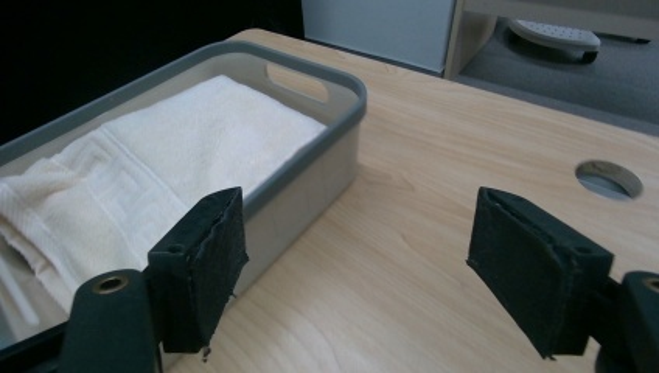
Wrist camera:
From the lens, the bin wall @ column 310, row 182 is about twenty-four centimetres away.
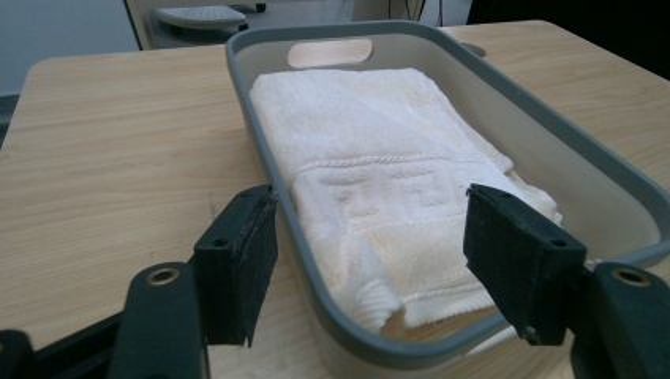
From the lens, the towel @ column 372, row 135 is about twenty-two centimetres away.
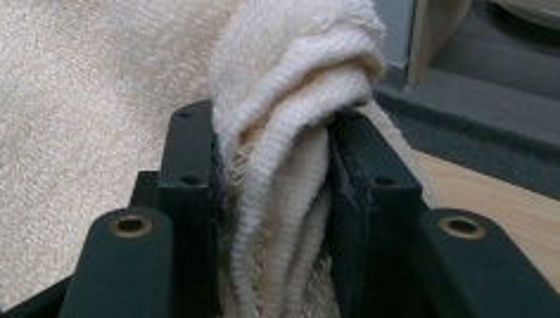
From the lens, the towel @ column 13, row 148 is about twelve centimetres away.
